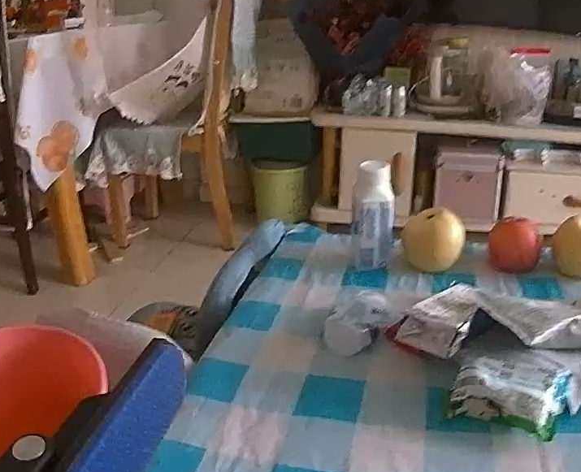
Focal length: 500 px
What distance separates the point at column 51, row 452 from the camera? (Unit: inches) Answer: 2.9 in
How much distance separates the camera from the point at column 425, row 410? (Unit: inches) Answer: 15.4 in
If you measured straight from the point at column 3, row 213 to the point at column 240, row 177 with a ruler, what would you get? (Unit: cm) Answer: 90.6 cm
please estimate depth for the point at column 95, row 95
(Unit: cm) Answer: 128.0 cm
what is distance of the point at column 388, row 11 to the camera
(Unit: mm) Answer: 1541 mm
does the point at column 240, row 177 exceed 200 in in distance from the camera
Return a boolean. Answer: false
